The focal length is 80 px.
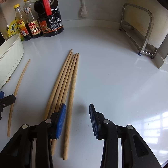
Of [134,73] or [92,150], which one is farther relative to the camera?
[134,73]

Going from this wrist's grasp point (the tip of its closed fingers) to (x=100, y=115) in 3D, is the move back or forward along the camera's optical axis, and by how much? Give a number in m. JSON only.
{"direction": "back", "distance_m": 0.037}

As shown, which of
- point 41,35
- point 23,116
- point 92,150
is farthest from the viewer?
point 41,35

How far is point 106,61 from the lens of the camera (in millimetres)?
189

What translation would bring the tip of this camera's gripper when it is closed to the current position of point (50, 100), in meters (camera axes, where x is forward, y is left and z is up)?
(0.010, 0.053, 0.013)

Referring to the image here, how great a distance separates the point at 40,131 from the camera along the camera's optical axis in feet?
0.182

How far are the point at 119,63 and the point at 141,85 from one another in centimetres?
7.6

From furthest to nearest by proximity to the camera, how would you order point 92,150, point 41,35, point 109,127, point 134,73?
point 41,35 → point 134,73 → point 92,150 → point 109,127

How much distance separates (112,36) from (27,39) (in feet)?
1.392

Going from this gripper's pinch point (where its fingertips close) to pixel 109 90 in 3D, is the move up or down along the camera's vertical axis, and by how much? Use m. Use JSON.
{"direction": "up", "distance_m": 0.030}

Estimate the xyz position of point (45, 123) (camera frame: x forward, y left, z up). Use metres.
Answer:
(0.067, 0.039, -0.041)

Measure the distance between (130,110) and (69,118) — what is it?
11.4 cm

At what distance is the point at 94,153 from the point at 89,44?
10.80 inches

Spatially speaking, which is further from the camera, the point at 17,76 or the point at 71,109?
the point at 17,76

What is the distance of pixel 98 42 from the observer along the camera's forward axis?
0.235 metres

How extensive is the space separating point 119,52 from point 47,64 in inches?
8.09

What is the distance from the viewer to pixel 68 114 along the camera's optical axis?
124 mm

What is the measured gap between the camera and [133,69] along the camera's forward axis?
0.177 metres

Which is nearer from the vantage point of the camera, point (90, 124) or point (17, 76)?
point (90, 124)

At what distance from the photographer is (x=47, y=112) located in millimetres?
125

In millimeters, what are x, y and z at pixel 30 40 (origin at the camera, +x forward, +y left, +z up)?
(300, 275, 239)

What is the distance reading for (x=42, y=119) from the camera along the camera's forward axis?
4.80 inches

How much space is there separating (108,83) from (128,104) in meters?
0.059

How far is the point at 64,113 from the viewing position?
4.46 inches

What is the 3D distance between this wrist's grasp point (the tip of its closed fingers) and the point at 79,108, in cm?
0.7

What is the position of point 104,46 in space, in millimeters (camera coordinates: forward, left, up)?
(222, -64, 117)

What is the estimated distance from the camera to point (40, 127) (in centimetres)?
6.0
